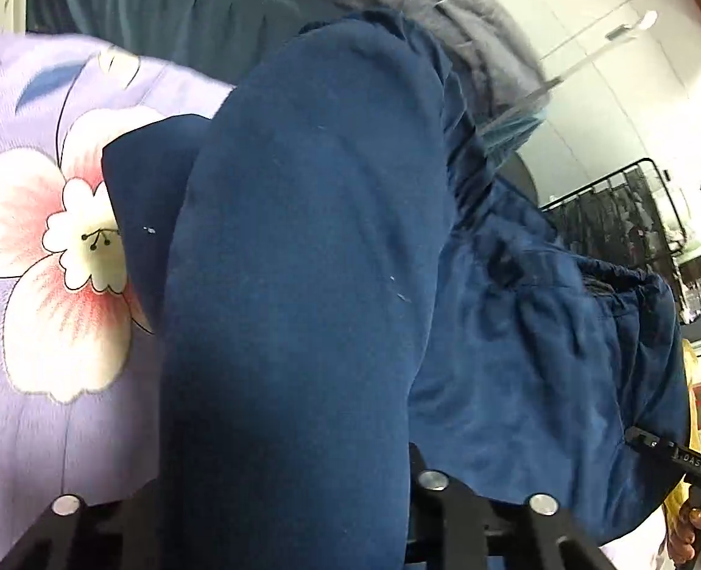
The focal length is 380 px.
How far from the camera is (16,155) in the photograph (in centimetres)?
13.1

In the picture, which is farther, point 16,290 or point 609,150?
point 609,150

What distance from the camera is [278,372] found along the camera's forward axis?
70 millimetres

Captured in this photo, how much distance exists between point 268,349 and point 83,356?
0.117 metres

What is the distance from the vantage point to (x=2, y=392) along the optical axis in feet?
0.331

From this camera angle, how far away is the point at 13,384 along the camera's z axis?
0.105 m

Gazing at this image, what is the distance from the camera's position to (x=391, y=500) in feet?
0.228

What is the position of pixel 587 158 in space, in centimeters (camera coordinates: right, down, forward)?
(93.3, -50.2, 118.6)

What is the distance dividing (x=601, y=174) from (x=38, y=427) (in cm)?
165.4

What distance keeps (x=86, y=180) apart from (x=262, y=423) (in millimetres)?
172

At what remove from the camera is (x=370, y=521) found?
0.064 metres

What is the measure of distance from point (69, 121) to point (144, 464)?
0.193m

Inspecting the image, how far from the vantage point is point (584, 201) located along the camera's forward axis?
1.153 m

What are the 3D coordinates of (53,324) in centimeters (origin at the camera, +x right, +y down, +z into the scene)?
(-13.0, 1.5, 12.6)

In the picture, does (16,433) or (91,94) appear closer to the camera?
(16,433)

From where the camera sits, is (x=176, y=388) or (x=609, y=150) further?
(x=609, y=150)

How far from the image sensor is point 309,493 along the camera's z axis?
0.199 feet

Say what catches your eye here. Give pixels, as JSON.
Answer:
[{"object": "black clothes rack", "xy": [625, 220]}, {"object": "large navy blue garment", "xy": [308, 269]}]
